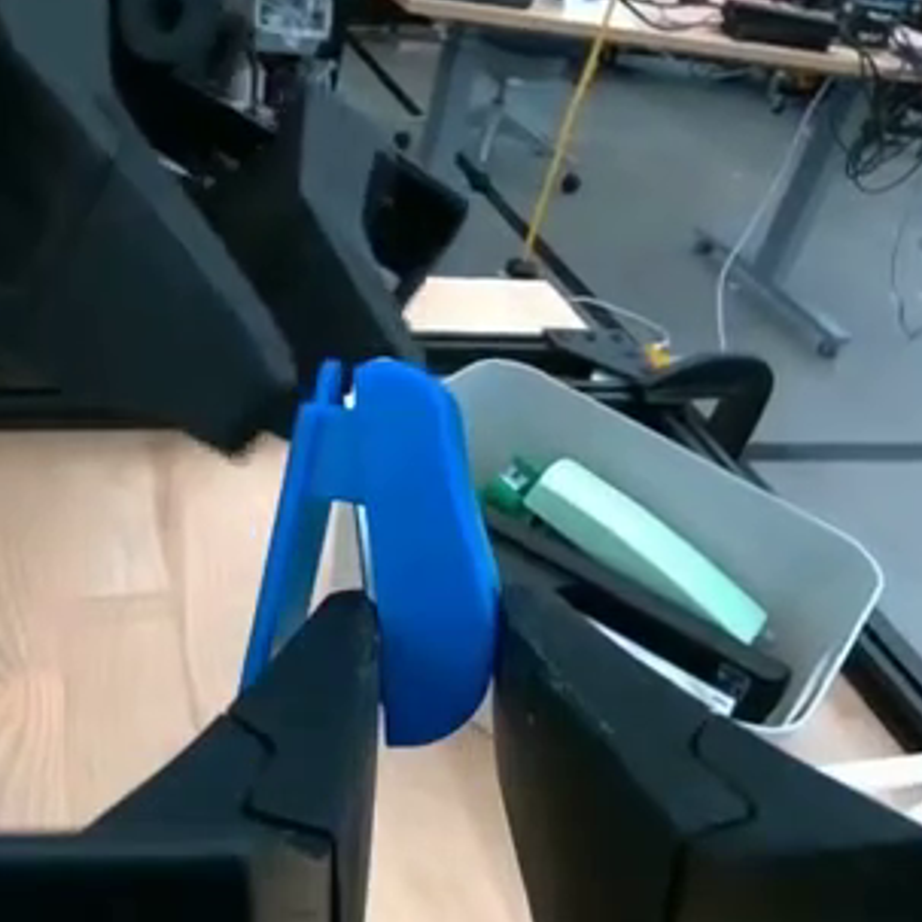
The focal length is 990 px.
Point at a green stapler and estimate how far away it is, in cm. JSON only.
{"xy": [634, 549], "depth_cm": 41.5}
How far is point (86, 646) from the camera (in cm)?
39.1
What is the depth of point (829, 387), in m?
2.746
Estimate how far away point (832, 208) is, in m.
4.067
